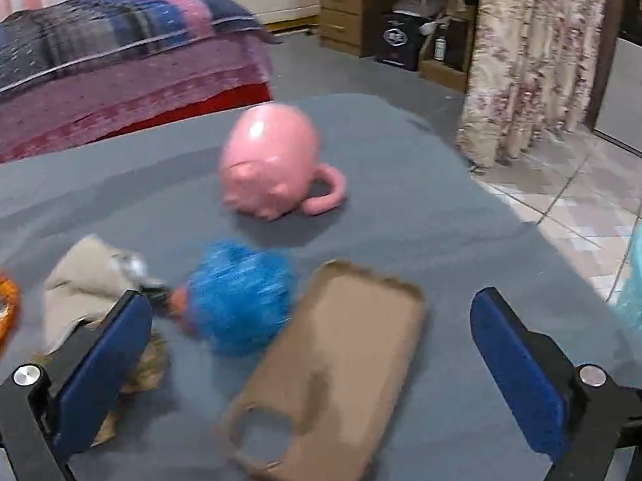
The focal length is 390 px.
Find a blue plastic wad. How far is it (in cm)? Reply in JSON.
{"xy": [239, 298], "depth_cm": 18.5}
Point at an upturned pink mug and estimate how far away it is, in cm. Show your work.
Pixel: (274, 162)
Opposite edges: (274, 102), (286, 214)
Size in pixels = √((286 - 274)² + (214 - 102)²) = 113 px
Physical size ≈ 9.0 cm
Depth = focal length · physical size / size in pixels = 390 · 9.0 / 113 = 31.1 cm
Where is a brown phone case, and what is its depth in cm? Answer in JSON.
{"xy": [328, 384], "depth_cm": 19.6}
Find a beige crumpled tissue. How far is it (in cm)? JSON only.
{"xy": [86, 283], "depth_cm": 22.9}
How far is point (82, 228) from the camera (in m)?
0.298
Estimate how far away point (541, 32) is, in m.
1.011
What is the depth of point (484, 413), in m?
0.175
